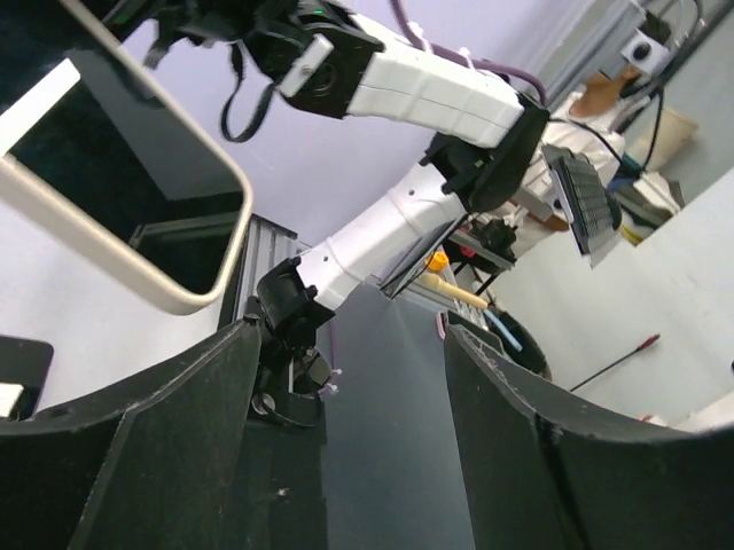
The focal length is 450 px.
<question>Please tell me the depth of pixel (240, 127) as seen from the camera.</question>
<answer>That's 28.0 in.</answer>
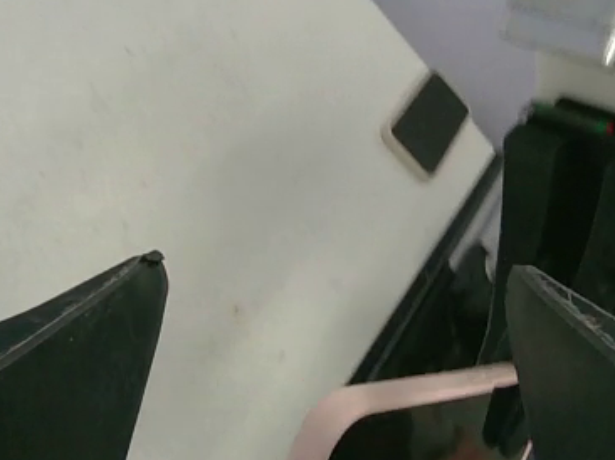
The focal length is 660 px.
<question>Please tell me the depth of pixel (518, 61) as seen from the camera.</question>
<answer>That's 30.2 in.</answer>
